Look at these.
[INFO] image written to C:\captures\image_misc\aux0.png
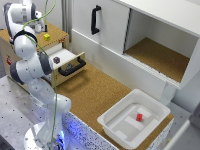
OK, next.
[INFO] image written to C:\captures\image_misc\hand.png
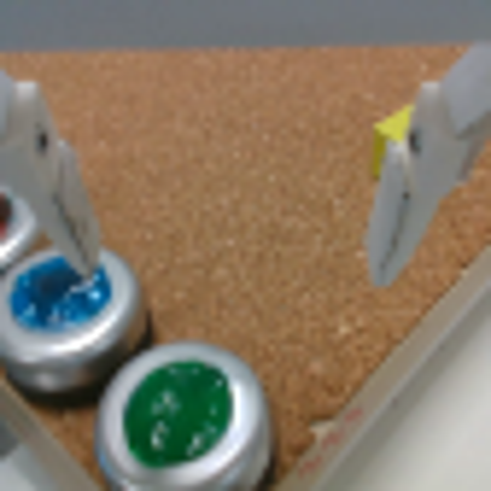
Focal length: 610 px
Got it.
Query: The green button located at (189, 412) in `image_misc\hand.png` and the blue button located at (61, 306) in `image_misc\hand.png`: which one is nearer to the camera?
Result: green button
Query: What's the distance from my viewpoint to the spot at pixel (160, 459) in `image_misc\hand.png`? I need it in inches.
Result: 8.7
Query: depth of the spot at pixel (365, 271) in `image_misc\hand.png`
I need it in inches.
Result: 12.6
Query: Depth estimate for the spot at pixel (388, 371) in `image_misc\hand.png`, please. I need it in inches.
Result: 11.1
